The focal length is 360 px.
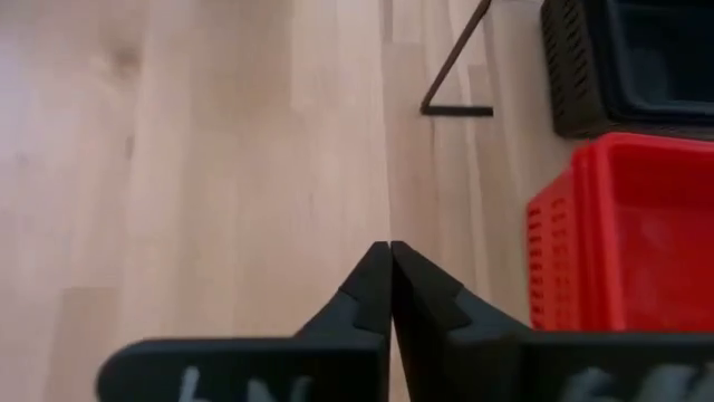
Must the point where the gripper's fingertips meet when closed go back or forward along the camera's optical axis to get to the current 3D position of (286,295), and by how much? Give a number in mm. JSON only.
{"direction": "forward", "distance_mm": 205}

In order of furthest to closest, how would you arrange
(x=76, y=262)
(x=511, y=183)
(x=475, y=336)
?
(x=511, y=183)
(x=76, y=262)
(x=475, y=336)

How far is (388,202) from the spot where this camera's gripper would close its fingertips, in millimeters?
235

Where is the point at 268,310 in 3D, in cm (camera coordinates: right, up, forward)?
(-7.6, -9.3, 31.0)

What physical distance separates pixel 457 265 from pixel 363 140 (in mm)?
149

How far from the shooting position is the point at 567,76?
0.353 m

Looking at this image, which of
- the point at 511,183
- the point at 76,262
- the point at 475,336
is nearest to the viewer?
the point at 475,336

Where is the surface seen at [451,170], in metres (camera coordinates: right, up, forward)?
(0.093, 0.031, 0.358)

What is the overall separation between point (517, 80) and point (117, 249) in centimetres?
42.1

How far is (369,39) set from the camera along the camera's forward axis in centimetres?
37.6

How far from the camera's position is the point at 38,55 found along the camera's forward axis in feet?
1.072

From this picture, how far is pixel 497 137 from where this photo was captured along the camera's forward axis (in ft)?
1.221

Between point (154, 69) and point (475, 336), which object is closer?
point (475, 336)

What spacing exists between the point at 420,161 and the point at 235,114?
0.181 meters

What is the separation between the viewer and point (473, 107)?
0.375 meters

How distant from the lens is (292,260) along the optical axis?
0.321m

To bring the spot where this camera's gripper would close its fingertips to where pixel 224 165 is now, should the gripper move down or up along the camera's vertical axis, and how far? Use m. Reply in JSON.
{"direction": "up", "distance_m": 0.052}

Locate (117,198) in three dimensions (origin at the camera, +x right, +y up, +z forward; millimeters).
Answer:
(-207, 3, 312)

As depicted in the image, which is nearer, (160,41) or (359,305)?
(359,305)

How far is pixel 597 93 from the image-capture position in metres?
0.309

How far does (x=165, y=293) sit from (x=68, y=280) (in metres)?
0.078

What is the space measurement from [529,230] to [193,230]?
12.12 inches

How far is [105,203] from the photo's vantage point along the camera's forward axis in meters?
0.310

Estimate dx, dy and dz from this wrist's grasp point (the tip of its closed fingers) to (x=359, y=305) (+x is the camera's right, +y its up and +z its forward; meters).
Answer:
(-0.010, -0.001, -0.041)

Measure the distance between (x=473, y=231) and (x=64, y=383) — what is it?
14.41 inches

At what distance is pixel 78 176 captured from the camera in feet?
1.022
